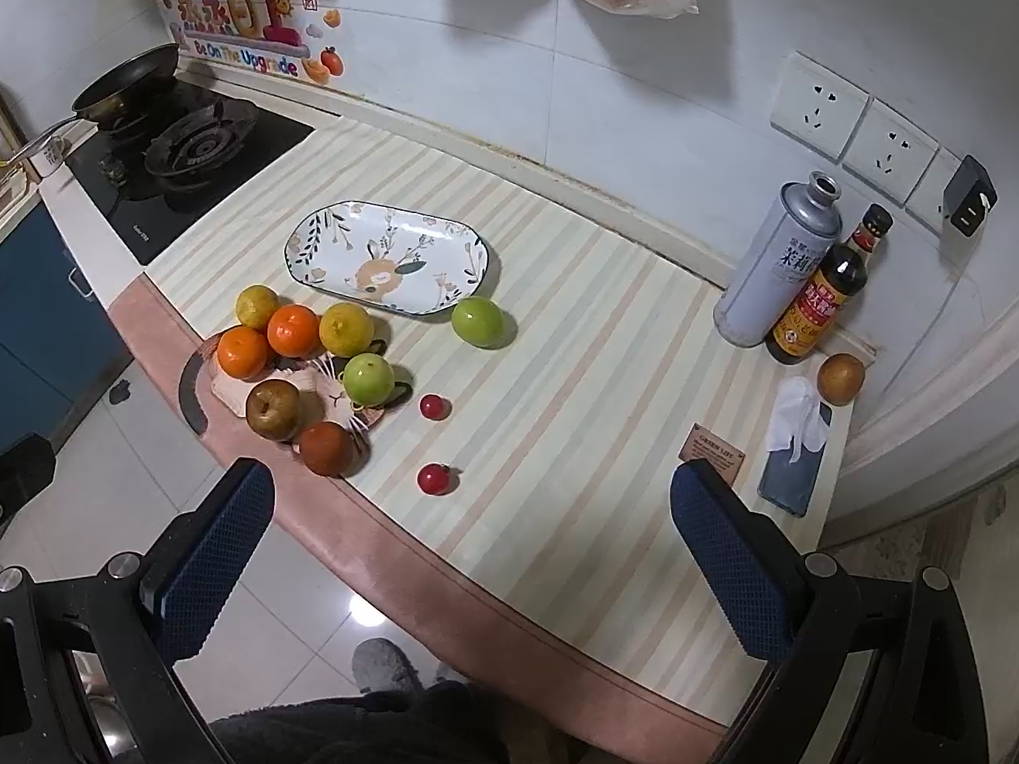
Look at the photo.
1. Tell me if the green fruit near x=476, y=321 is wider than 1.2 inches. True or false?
true
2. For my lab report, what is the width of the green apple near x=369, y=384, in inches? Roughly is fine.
The green apple near x=369, y=384: about 2 inches.
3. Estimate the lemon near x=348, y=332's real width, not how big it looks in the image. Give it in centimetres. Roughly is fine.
The lemon near x=348, y=332: about 6 centimetres.
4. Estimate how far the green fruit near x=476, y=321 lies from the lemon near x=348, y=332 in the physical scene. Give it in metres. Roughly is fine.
They're about 0.14 metres apart.
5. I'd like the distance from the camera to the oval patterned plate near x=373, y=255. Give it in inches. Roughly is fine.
I'd estimate 24 inches.
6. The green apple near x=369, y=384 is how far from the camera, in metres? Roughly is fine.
Around 0.48 metres.
